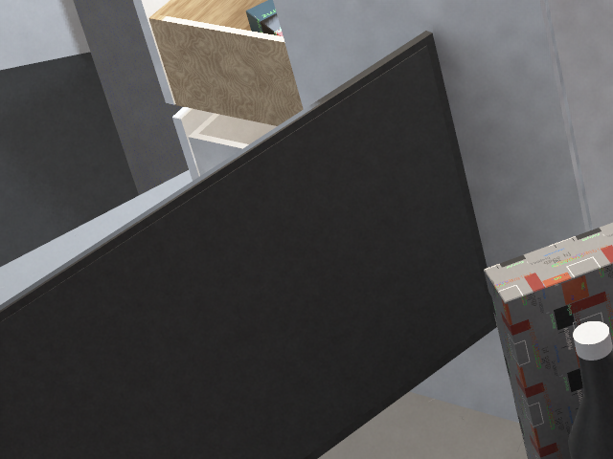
Kindly provide the distance between the surface at (493, 335) and the surface at (196, 358). Use meters. Digits only.
Answer:
0.38
Give me the direct distance from the surface at (377, 405) to the surface at (208, 145). Use meters. Digits only.
Answer:
0.37
Is the surface at (321, 448) less than 0.9 meters from the camera? (Y/N)
Answer:
N.
